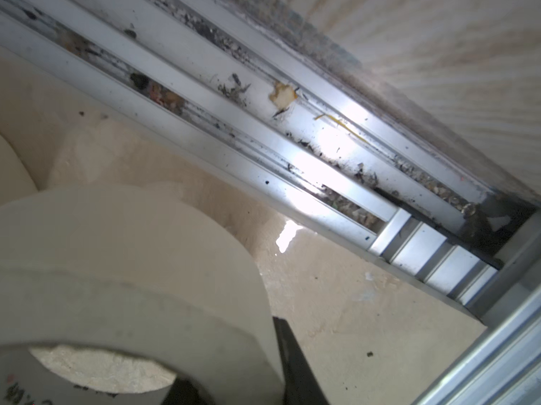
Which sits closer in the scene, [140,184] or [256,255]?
[140,184]

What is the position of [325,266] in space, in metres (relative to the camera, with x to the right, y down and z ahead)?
(0.028, 0.032, 0.134)

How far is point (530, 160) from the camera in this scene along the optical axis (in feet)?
0.373

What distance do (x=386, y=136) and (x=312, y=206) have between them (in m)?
0.071

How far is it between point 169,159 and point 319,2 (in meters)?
0.081

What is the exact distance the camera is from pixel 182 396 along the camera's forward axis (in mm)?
59

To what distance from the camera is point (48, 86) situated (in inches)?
3.46

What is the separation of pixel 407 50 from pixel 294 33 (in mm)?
62

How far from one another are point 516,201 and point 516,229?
0.018 metres

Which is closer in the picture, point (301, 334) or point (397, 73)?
point (397, 73)

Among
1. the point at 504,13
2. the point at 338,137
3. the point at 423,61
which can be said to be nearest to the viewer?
the point at 504,13

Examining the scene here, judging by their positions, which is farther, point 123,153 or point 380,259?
point 380,259

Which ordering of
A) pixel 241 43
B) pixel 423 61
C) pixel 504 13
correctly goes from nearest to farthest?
pixel 504 13, pixel 423 61, pixel 241 43

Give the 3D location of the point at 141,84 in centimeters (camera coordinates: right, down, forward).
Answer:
(-6.5, -5.5, 11.3)

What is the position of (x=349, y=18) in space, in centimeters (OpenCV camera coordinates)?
(2.7, -6.0, 8.6)

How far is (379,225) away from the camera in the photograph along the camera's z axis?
153 millimetres

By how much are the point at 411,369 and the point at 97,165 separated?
8.50 inches

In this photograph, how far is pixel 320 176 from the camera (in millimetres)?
138

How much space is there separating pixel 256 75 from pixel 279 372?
137 millimetres

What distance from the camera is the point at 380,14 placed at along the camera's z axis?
0.247 feet

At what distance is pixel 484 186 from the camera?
0.612ft

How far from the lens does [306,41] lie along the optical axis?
0.411 feet

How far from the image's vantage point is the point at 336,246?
0.131m
